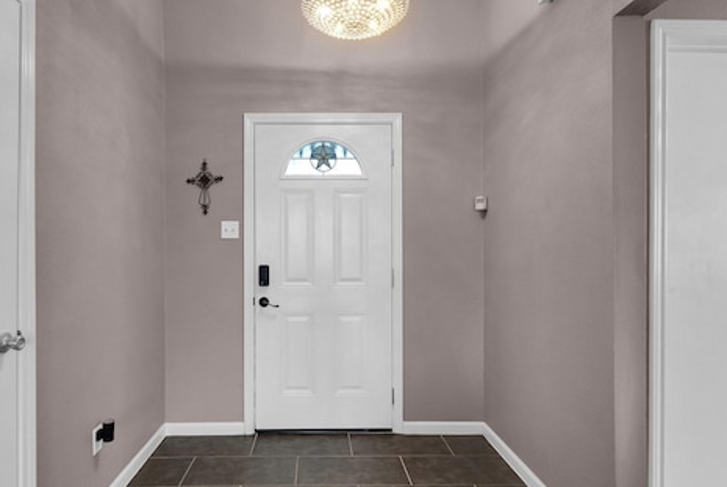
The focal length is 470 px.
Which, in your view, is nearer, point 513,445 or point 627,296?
point 627,296

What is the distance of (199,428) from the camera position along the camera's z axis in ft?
9.65

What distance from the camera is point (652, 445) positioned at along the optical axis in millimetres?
1838

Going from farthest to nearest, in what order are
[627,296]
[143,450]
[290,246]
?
[290,246], [143,450], [627,296]

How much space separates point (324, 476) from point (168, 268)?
62.0 inches

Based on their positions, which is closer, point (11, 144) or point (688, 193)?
point (11, 144)

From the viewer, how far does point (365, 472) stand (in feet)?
8.30

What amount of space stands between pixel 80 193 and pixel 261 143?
1.38 m

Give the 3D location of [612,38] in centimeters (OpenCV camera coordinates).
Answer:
(88, -73, 181)

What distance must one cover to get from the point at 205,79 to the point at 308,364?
1.97m

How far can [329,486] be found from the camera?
2356mm

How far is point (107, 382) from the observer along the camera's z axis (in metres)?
2.08

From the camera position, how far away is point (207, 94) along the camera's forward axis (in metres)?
3.00

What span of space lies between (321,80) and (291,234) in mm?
1013

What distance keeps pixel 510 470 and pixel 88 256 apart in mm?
2404

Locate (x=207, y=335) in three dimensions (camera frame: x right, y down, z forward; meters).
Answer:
(-1.02, 0.60, 2.98)

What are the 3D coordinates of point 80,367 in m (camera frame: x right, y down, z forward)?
(-1.16, 0.51, 1.83)

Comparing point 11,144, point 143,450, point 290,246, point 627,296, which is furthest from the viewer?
point 290,246

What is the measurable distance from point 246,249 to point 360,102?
1.21 meters

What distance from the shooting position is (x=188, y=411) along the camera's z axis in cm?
294

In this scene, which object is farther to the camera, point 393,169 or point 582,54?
point 393,169

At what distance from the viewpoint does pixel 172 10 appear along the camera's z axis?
2989mm

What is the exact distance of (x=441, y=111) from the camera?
3174mm
